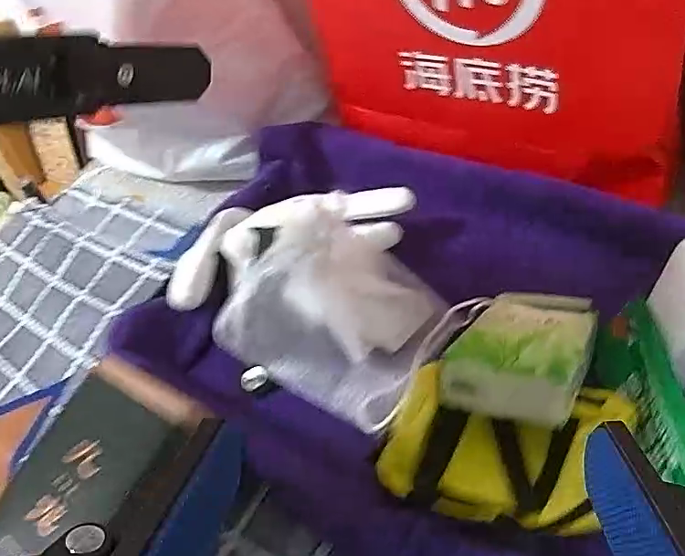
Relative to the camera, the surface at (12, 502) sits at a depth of 0.21 meters.
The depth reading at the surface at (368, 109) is 0.37 meters.
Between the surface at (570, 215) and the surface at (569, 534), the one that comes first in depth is the surface at (569, 534).
